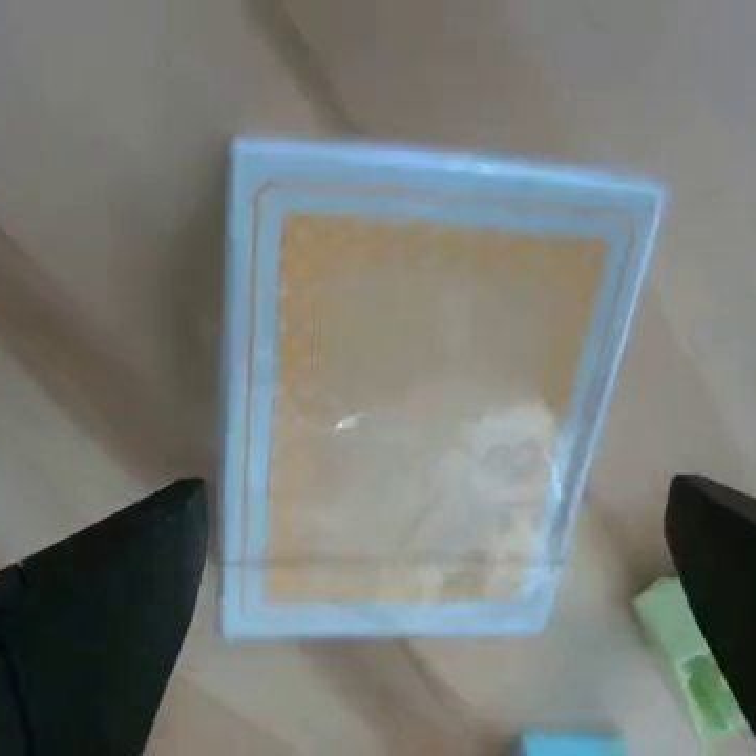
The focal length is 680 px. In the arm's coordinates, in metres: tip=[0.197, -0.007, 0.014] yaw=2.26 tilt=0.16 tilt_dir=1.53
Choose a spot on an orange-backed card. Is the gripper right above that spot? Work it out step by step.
Orange-backed card: at (427, 389)
Spot straight below the gripper: (427, 452)
Error right in the picture ≈ -0.001 m
Error up in the picture ≈ 0.013 m
Picture right, in the arm's axes = (cos(yaw), sin(yaw)) = (cos(2.26), sin(2.26)) = (-0.636, 0.772)
Picture up, in the arm's axes = (-sin(yaw), cos(yaw)) = (-0.772, -0.636)
Move = error right · picture right + error up · picture up = -0.001 · (-0.636, 0.772) + 0.013 · (-0.772, -0.636) = (-0.009, -0.009) m
Goal = tip + move = (0.197, -0.007) + (-0.009, -0.009) = (0.188, -0.016) m
Distance to move = √((-0.009)² + (-0.009)²) = 0.013 m
Lined up (within 0.02 m)? 0.013 < 0.02, so yes
